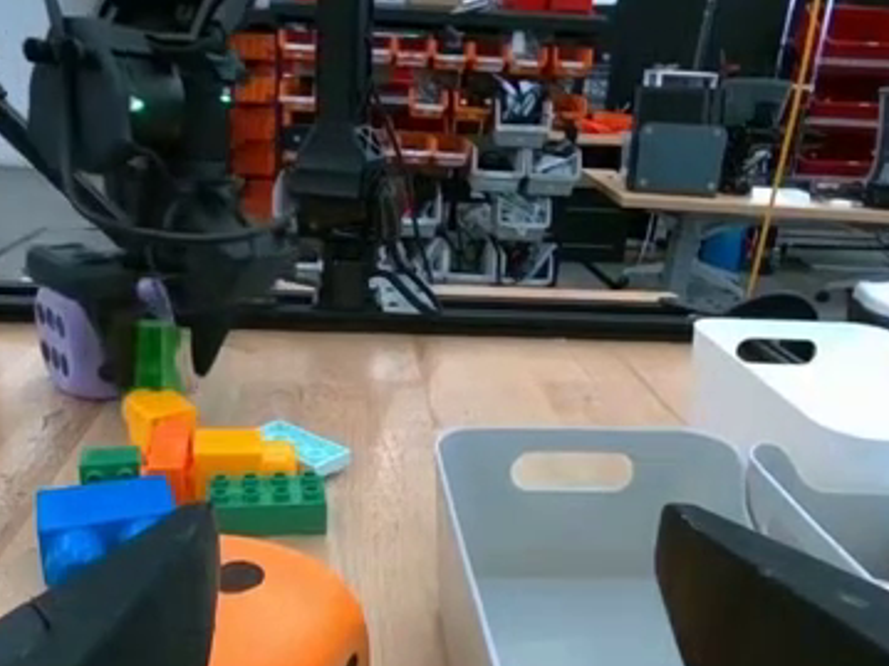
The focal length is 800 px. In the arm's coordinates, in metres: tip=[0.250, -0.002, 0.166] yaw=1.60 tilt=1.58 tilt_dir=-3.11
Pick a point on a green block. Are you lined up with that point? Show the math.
Green block: pixel (268, 506)
Where the gripper would land if lowered straight down: below the picture
Gap right in the picture ~ -0.059 m
Gap up in the picture ~ 0.277 m
Picture right, in the arm's axes = (cos(yaw), sin(yaw)) = (cos(1.60), sin(1.60)) = (-0.029, 1.000)
Picture up, in the arm's axes = (-sin(yaw), cos(yaw)) = (-1.000, -0.029)
Move = gap right * picture right + gap up * picture up = -0.059 * (-0.029, 1.000) + 0.277 * (-1.000, -0.029) = (-0.275, -0.067) m
Goal = tip + move = (0.250, -0.002) + (-0.275, -0.067) = (-0.025, -0.069) m
Distance to move = sqrt((-0.275)**2 + (-0.067)**2) = 0.283 m
Lined up (within 0.02 m)? 0.283 >= 0.02, so no
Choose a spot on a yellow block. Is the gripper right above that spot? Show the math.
Yellow block: pixel (152, 407)
Where the gripper would land if lowered straight down: below the picture
Gap right in the picture ~ -0.135 m
Gap up in the picture ~ 0.344 m
Picture right, in the arm's axes = (cos(yaw), sin(yaw)) = (cos(1.60), sin(1.60)) = (-0.029, 1.000)
Picture up, in the arm's axes = (-sin(yaw), cos(yaw)) = (-1.000, -0.029)
Move = gap right * picture right + gap up * picture up = -0.135 * (-0.029, 1.000) + 0.344 * (-1.000, -0.029) = (-0.340, -0.145) m
Goal = tip + move = (0.250, -0.002) + (-0.340, -0.145) = (-0.090, -0.147) m
Distance to move = sqrt((-0.340)**2 + (-0.145)**2) = 0.370 m
Lined up (within 0.02 m)? 0.370 >= 0.02, so no
